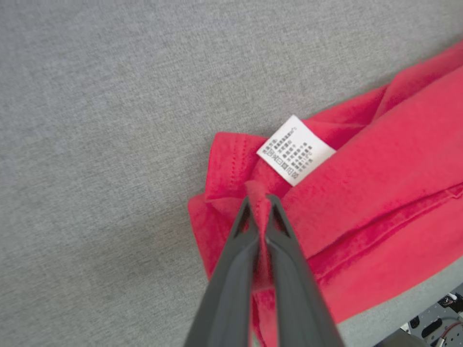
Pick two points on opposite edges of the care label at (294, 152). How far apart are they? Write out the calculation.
Physical size: about 3.1 cm
Edges: (276, 172), (313, 133)
Apparent size = sqrt((313 - 276)^2 + (172 - 133)^2) = 54 px
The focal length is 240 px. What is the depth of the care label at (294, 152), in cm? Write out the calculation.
Distance from the camera = focal length * physical size / apparent size = 240 * 3.1 / 54 = 13.8 cm
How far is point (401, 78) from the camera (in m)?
0.163
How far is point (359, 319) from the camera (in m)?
0.187
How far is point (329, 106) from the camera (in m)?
0.159
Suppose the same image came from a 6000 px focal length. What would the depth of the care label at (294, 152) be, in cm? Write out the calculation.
Distance from the camera = focal length * physical size / apparent size = 6000 * 3.1 / 54 = 344.4 cm
